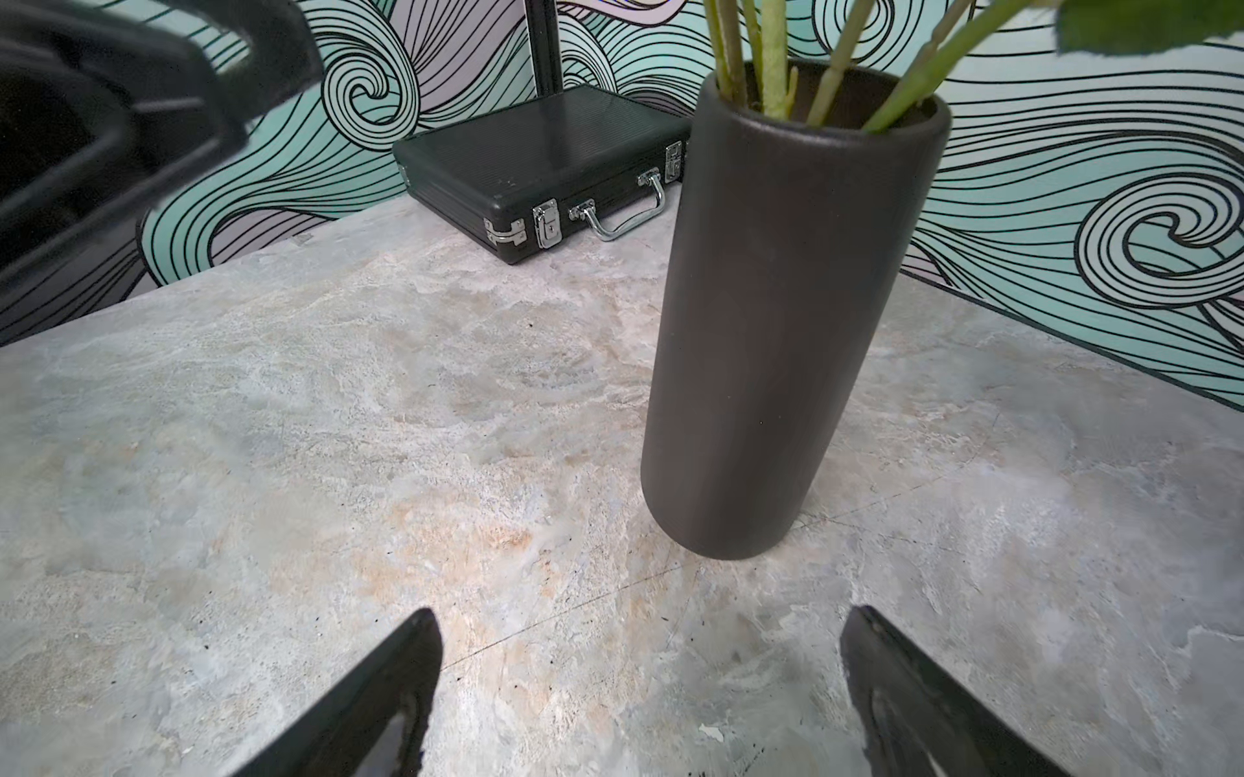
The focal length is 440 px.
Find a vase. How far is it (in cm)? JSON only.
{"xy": [788, 323], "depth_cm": 14.5}
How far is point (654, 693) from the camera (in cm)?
21.6
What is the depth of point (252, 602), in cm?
23.7
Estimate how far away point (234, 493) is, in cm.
27.9
